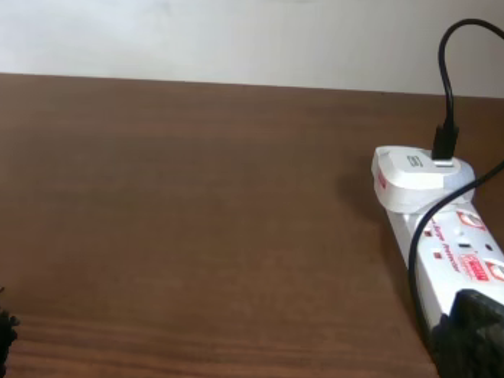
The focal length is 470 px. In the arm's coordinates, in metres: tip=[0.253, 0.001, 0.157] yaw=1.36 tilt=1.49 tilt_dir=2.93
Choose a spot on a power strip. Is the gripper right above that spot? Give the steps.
Power strip: pixel (464, 261)
Going straight down, the gripper lands: below the image
Gap right in the image ≈ 0.163 m
Gap up in the image ≈ 0.169 m
Image right, in the arm's axes = (cos(yaw), sin(yaw)) = (cos(1.36), sin(1.36)) = (0.209, 0.978)
Image up, in the arm's axes = (-sin(yaw), cos(yaw)) = (-0.978, 0.209)
Move = gap right × image right + gap up × image up = 0.163 × (0.209, 0.978) + 0.169 × (-0.978, 0.209) = (-0.131, 0.195) m
Target = tip + move = (0.253, 0.001) + (-0.131, 0.195) = (0.122, 0.196) m
Distance to move = √((-0.131)² + 0.195²) = 0.235 m
Lined up (within 0.02 m)? 0.235 ≥ 0.02, so no
